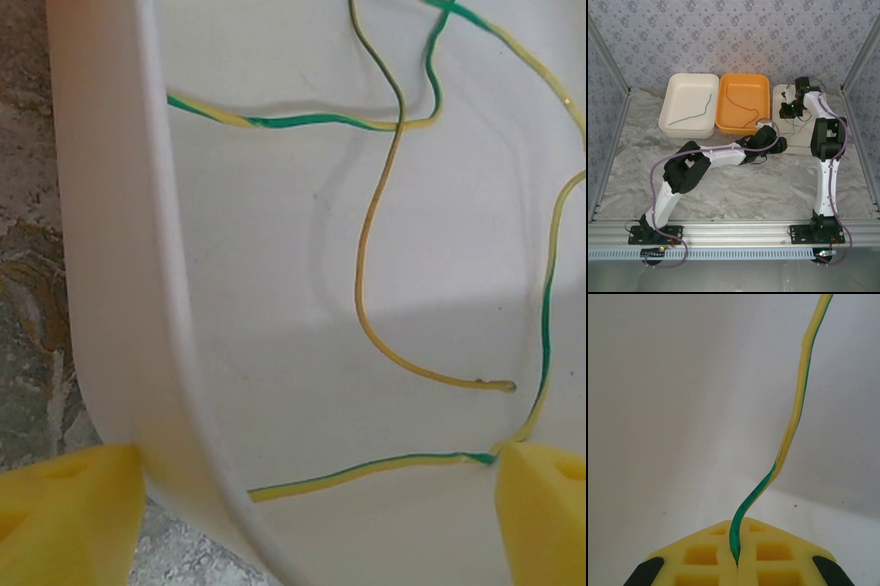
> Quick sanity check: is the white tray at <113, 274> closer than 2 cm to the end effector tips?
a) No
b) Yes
a) No
